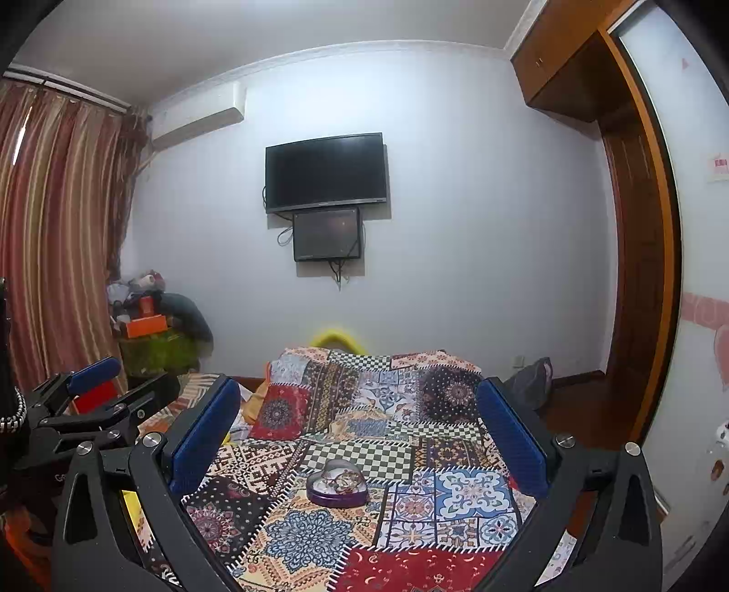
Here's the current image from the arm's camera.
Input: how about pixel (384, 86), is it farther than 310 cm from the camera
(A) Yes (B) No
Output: (B)
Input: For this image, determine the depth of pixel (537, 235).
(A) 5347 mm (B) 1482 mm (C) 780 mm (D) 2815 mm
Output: (B)
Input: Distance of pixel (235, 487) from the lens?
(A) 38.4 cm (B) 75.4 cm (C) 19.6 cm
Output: (A)
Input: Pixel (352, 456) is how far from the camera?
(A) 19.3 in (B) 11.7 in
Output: (A)
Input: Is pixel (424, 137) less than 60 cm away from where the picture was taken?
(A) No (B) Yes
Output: (A)
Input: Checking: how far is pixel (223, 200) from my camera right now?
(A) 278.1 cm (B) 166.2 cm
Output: (B)
